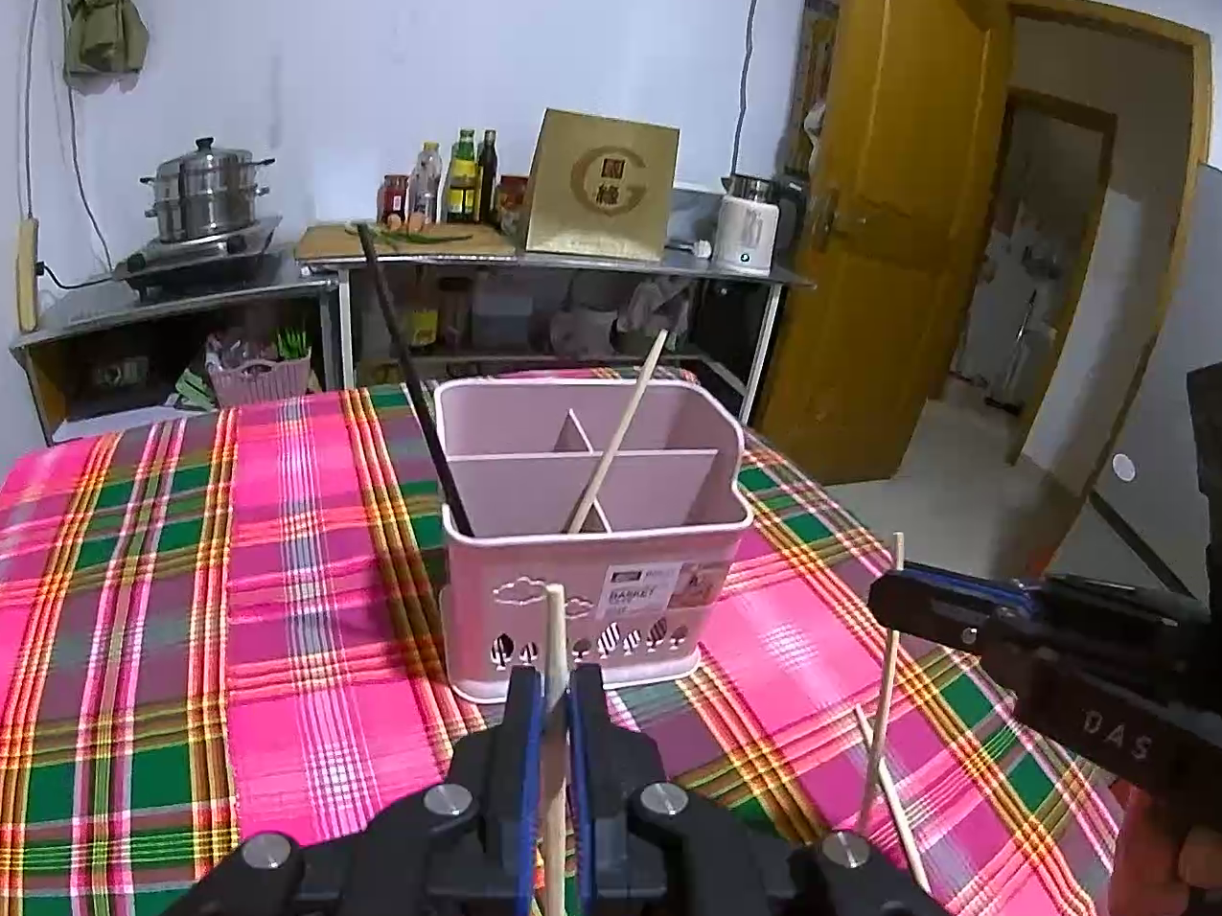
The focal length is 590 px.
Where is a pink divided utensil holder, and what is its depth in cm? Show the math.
Position in the image: (642, 574)
Opposite edges: (445, 542), (741, 531)
Apparent size = √((741 - 445)² + (542 - 531)²) = 296 px
Actual size ≈ 13.5 cm
Depth = focal length · actual size / apparent size = 590 · 13.5 / 296 = 26.9 cm
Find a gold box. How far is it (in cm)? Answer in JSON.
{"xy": [599, 180], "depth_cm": 102.3}
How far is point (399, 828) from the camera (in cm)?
7.2
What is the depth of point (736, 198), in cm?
114.2
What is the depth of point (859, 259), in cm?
135.9
